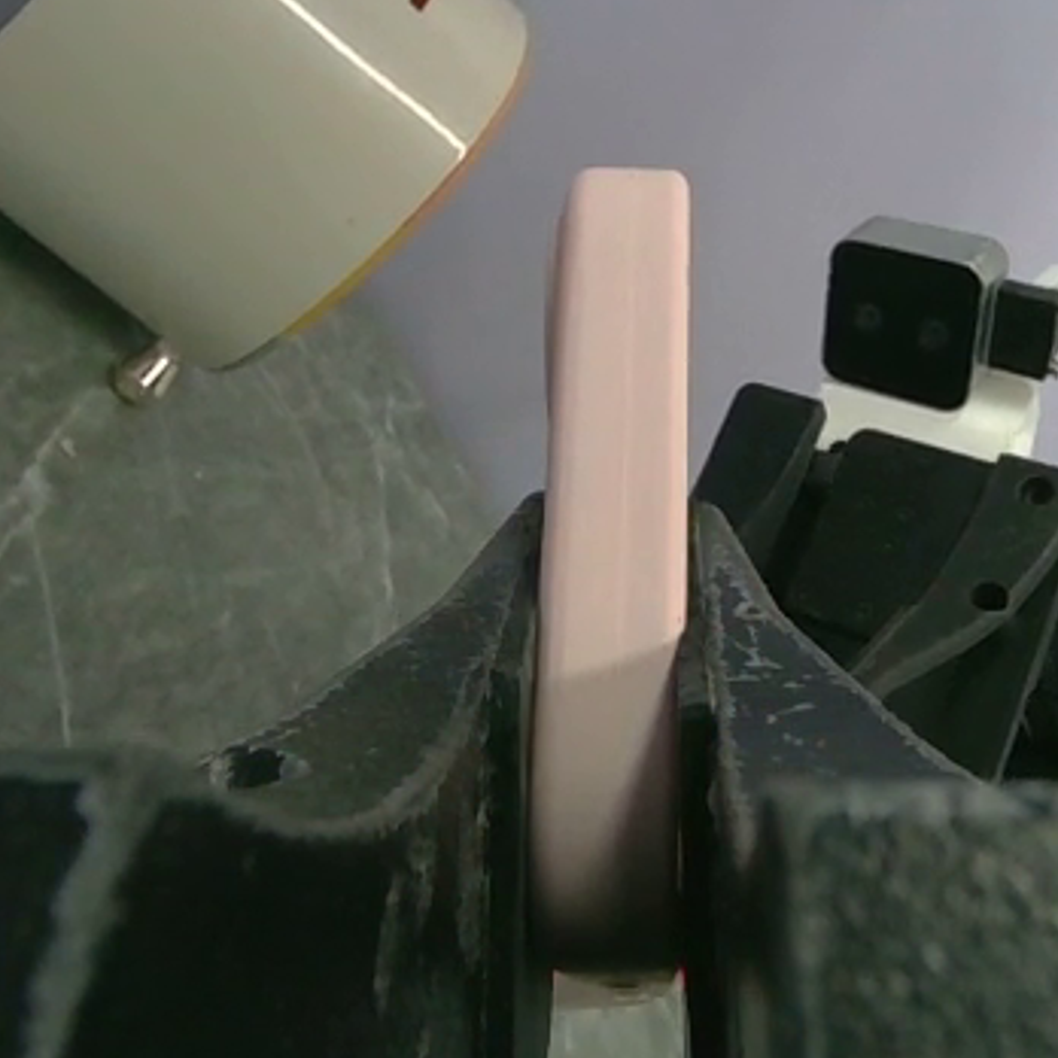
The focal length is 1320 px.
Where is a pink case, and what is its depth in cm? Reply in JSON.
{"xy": [603, 791], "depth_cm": 10.3}
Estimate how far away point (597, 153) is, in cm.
94.2
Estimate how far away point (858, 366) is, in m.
0.35
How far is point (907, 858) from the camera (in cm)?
3.4
